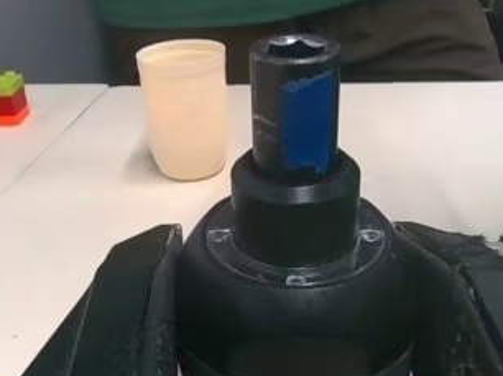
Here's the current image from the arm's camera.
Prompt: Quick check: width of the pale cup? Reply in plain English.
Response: It measures about 56mm.

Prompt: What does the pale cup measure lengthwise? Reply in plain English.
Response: About 101mm.

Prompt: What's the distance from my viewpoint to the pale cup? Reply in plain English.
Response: Maybe 434mm.

